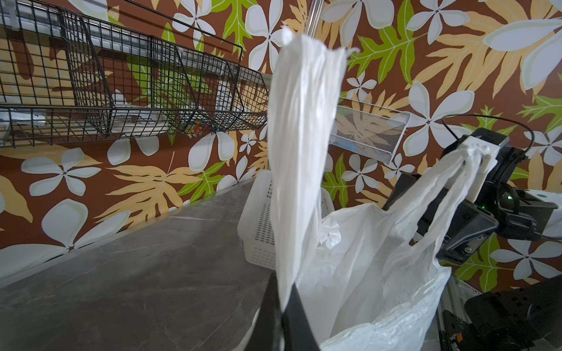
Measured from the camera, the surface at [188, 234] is 20.4 inches away.
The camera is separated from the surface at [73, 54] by 11.6 inches.
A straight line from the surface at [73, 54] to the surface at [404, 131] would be 32.4 inches long.
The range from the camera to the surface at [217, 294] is 16.2 inches.
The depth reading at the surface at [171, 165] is 20.9 inches.
